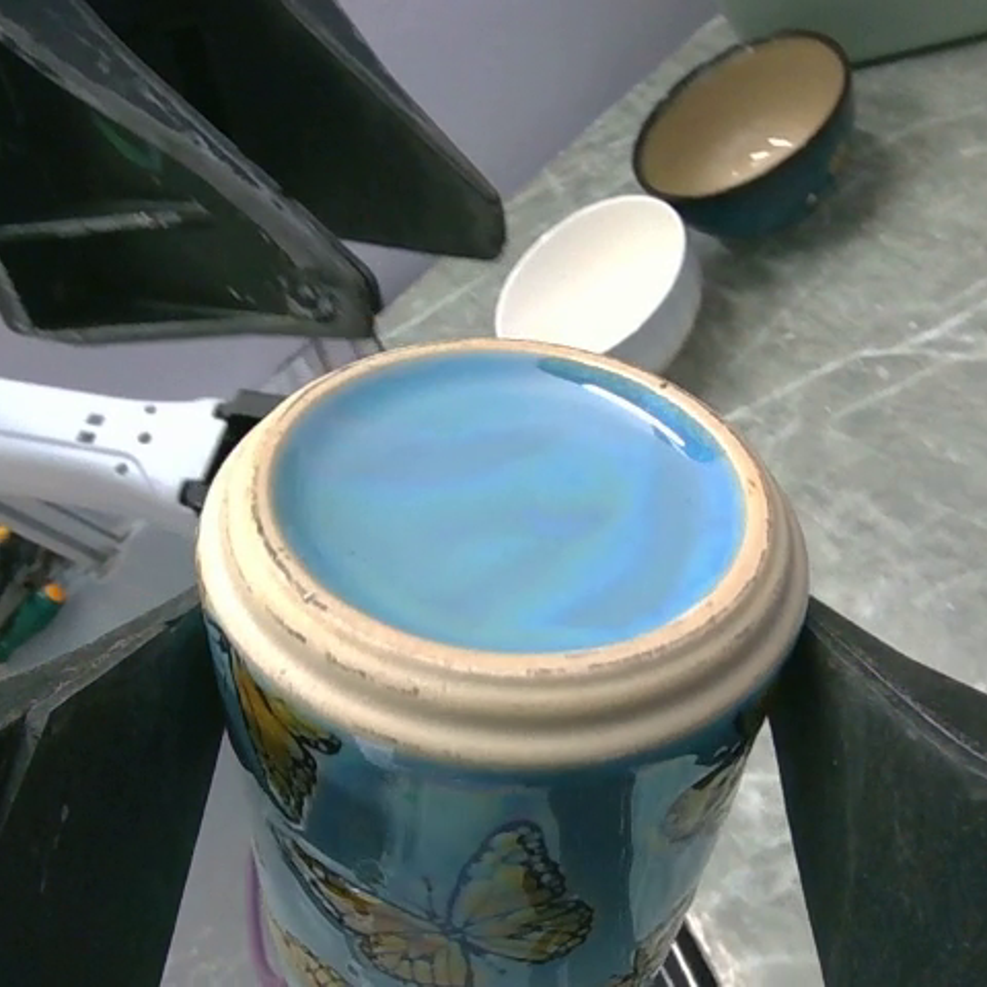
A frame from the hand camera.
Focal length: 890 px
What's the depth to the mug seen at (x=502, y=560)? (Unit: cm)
11.0 cm.
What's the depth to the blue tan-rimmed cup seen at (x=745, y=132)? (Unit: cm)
52.0 cm.
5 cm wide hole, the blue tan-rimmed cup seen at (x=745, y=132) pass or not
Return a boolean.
False
